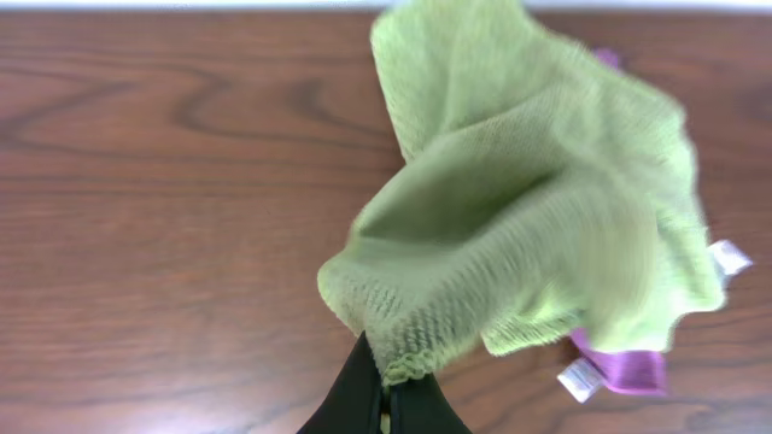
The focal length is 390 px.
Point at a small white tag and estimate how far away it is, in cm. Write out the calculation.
Pixel: (580, 377)
Endpoints: (569, 367), (594, 392)
Span in pixels = sqrt((594 - 569)^2 + (392 - 367)^2) = 35 px
True span ≈ 2.4 cm
Distance = focal length * true span / span in pixels = 390 * 2.4 / 35 = 26.7 cm
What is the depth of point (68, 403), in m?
0.27
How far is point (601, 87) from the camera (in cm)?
29.3
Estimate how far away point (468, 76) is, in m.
0.30
